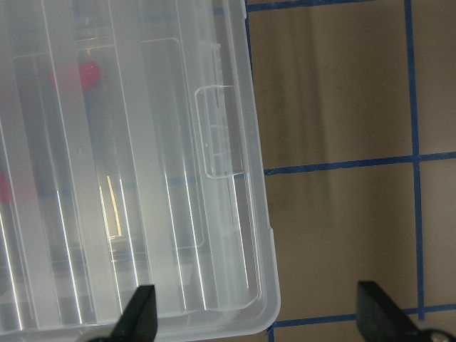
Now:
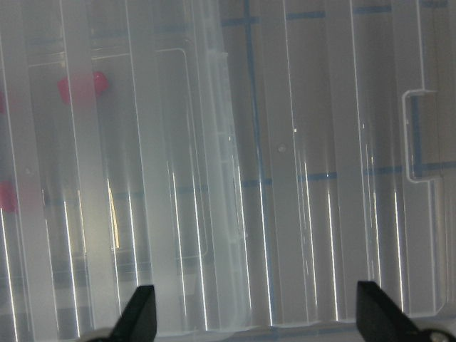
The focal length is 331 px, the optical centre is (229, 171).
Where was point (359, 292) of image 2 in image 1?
on the gripper
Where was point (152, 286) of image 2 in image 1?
on the gripper
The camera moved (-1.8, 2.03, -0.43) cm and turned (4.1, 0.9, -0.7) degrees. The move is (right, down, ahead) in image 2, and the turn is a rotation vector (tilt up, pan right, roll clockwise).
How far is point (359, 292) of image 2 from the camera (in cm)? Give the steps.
Match in image 1: it moves with the camera, so can't triangulate
Estimated depth ≈ 14.2 cm
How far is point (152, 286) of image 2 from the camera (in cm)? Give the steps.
Match in image 1: it moves with the camera, so can't triangulate
Estimated depth ≈ 15.0 cm
